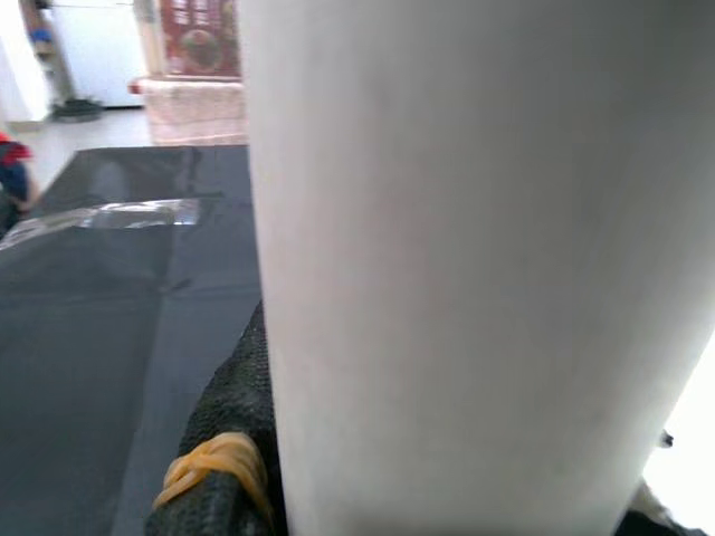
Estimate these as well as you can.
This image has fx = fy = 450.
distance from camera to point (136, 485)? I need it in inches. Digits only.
9
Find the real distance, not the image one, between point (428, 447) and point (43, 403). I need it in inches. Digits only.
11
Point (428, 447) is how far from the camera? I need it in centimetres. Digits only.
6
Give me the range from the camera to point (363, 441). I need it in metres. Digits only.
0.06
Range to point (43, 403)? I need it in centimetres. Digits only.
26
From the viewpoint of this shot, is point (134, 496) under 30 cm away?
yes
